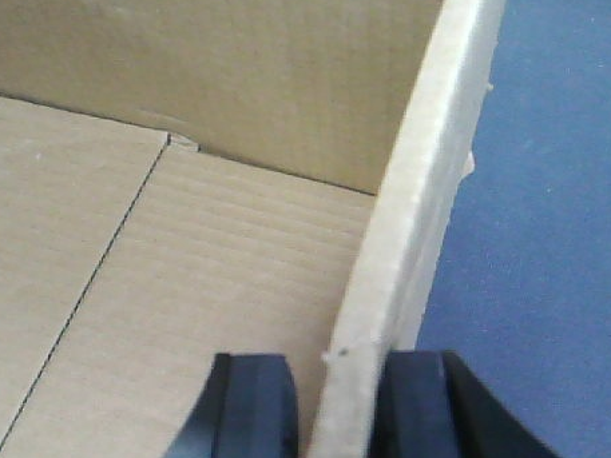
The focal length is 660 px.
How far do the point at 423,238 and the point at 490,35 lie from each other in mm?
74

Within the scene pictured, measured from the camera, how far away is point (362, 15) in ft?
0.796

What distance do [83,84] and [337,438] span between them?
0.994ft

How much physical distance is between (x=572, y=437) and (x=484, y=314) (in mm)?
98

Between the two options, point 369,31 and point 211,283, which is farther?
point 211,283

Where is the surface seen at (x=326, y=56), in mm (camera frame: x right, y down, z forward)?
(9, -71, 271)

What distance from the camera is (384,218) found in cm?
10.1

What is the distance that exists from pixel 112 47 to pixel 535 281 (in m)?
0.347

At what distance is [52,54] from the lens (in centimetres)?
33.6

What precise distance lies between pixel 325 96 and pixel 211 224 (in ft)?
0.291

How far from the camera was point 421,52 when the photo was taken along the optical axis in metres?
0.250

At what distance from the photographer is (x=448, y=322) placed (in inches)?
18.27

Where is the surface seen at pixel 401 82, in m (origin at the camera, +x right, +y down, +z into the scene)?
(0.039, -0.060, 0.267)

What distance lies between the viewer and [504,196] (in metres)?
0.543

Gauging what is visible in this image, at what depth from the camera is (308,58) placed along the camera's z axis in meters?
0.276

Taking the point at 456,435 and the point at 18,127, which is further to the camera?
the point at 18,127

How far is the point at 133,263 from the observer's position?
326 mm

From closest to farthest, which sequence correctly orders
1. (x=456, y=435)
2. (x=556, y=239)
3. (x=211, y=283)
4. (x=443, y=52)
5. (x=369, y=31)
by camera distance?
(x=456, y=435)
(x=443, y=52)
(x=369, y=31)
(x=211, y=283)
(x=556, y=239)

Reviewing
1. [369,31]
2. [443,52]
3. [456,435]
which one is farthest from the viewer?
[369,31]

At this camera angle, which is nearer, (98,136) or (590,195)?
(98,136)

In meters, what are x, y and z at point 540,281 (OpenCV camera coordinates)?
(0.179, 0.040, 0.499)

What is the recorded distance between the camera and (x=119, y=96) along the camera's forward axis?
0.346 meters

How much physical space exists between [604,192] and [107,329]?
423mm
